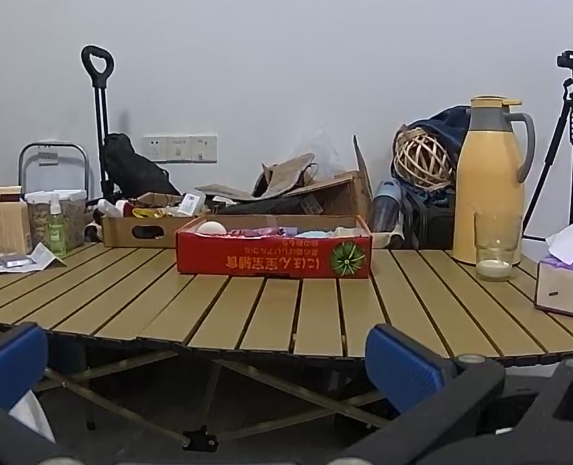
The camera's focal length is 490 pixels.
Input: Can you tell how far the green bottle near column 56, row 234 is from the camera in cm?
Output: Somewhere near 93.4 centimetres.
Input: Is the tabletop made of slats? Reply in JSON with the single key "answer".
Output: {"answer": "yes"}
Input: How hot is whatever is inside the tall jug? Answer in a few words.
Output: Can't tell from the photo.
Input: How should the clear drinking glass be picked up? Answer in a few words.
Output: Gently, keeping it upright.
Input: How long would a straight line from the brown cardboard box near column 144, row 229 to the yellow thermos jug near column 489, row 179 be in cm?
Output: Roughly 69.7 centimetres.
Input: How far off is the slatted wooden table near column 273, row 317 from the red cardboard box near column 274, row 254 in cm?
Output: Approximately 18.7 centimetres.
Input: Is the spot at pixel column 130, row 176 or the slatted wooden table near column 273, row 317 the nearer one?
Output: That's the slatted wooden table near column 273, row 317.
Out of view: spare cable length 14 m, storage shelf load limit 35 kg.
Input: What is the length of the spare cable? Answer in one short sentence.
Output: The spare cable is 14 m long.
